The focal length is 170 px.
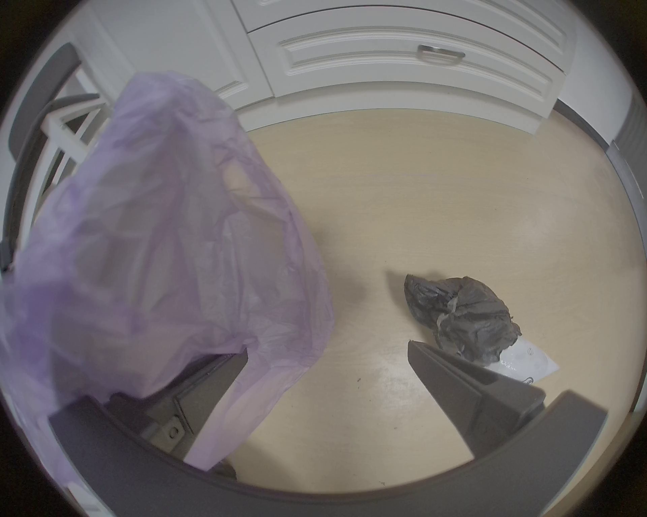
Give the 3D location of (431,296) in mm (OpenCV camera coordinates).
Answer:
(102, 34, 147)

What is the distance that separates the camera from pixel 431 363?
6.7 cm

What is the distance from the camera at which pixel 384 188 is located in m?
0.276

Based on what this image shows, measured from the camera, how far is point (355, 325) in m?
0.220

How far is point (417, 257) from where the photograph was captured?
22.9cm

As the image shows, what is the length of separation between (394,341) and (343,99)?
53.2 cm

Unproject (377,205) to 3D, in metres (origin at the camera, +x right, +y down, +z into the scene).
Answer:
(0.087, -0.086, 0.268)

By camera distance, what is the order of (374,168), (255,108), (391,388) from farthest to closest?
(255,108) → (374,168) → (391,388)

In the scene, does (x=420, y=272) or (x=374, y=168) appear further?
(x=374, y=168)

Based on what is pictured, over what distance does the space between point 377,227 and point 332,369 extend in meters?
0.211

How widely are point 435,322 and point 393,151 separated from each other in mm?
321

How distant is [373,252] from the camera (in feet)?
0.807

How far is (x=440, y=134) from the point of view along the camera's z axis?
296 mm

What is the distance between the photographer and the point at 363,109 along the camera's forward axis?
1.214 ft

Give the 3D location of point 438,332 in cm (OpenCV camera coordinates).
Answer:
(9.6, 6.1, 12.3)

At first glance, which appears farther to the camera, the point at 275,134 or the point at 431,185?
the point at 275,134

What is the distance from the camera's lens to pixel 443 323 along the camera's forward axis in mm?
118

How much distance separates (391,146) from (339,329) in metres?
0.354

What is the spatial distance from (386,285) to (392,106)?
45.9cm

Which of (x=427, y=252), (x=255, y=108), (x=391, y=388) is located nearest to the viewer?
(x=391, y=388)

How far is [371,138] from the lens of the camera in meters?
0.325

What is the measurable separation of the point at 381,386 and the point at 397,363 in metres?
0.036

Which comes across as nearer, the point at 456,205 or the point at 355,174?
the point at 456,205
